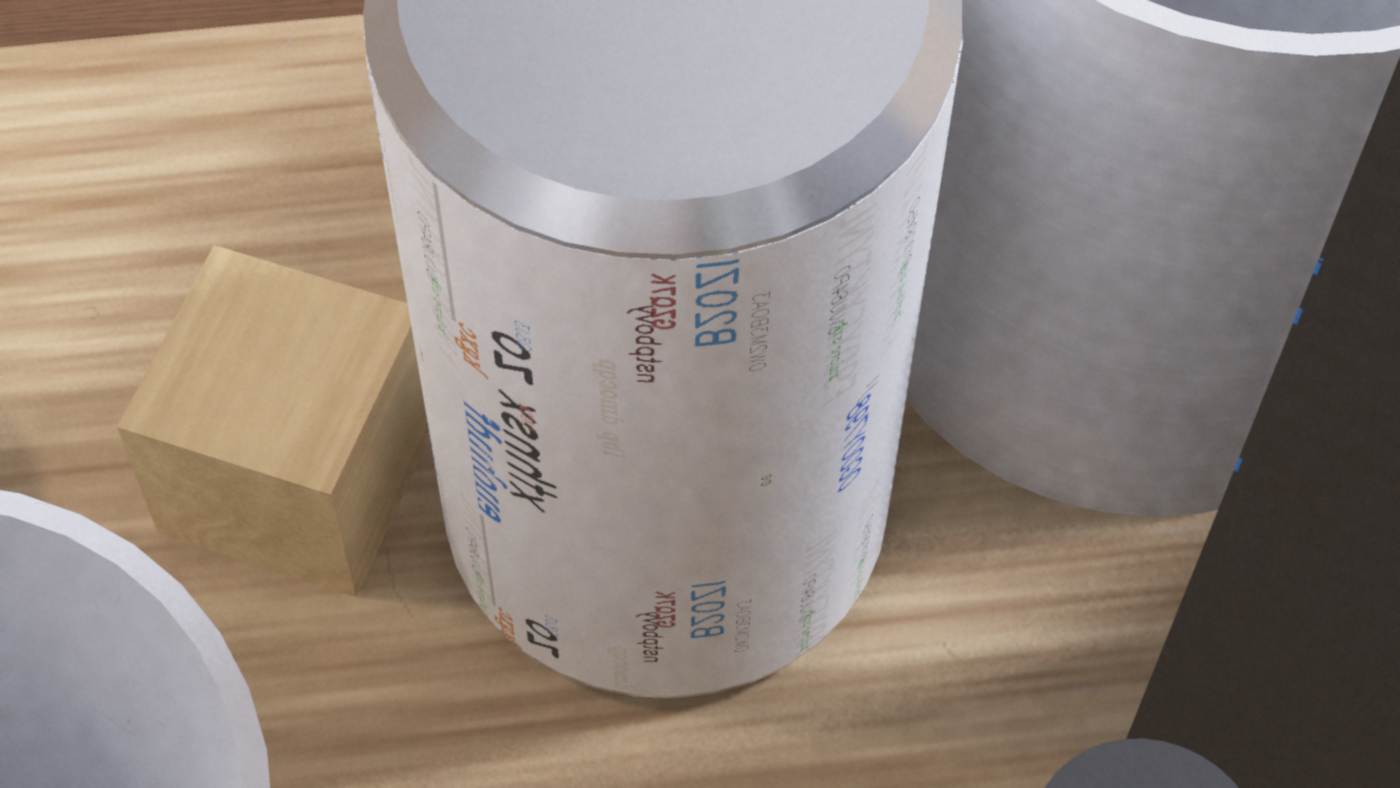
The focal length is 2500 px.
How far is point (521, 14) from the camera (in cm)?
26.9
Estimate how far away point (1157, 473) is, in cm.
36.6
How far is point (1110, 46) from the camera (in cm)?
28.9
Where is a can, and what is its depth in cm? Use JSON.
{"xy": [664, 308], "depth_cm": 26.8}
